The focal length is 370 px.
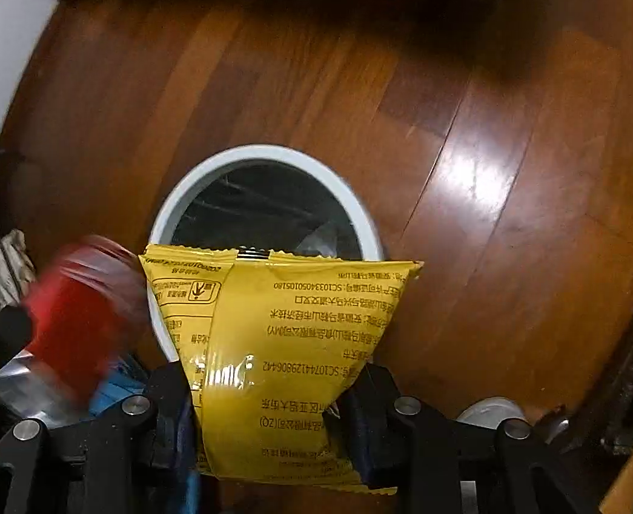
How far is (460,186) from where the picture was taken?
0.50 metres

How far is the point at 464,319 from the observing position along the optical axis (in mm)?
496

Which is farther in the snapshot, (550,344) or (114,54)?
(114,54)

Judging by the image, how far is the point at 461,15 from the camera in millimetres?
495

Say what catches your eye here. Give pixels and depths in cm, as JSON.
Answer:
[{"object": "yellow snack bag", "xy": [274, 349], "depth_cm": 8.9}]

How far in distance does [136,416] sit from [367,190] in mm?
516

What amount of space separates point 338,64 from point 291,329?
0.60 meters

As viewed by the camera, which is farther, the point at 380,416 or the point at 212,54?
the point at 212,54

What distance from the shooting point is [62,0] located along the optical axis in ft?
3.08

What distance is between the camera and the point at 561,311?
1.451ft

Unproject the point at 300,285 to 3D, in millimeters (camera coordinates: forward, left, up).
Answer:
(97, 4, -7)

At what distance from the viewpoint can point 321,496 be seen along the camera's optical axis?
559 millimetres

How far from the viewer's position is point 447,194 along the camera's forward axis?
0.51 metres

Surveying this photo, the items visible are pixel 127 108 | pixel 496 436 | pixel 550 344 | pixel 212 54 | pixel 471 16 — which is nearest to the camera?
pixel 496 436

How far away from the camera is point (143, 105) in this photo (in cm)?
75.4

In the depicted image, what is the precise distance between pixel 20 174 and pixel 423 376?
139.8 centimetres

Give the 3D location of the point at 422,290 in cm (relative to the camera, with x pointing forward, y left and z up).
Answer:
(52.0, -15.2, -4.8)
